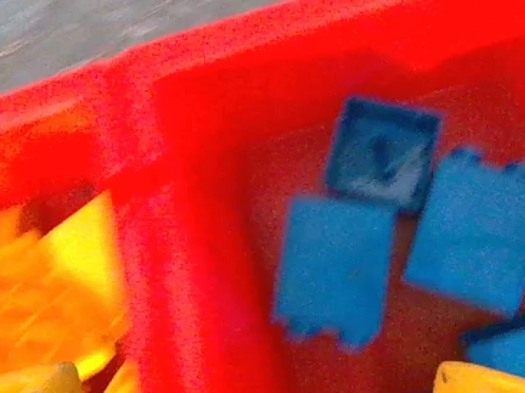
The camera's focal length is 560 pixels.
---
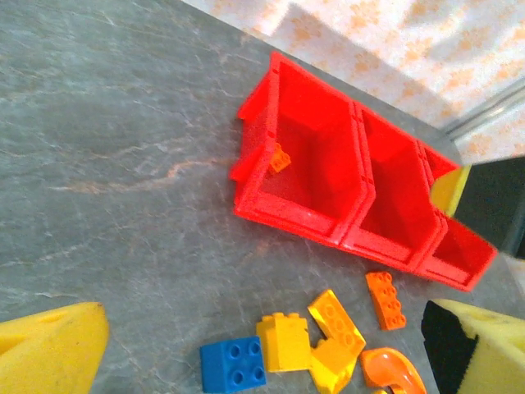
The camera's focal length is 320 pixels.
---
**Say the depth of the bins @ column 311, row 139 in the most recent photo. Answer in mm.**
429 millimetres

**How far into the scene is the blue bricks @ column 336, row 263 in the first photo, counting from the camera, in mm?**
167 millimetres

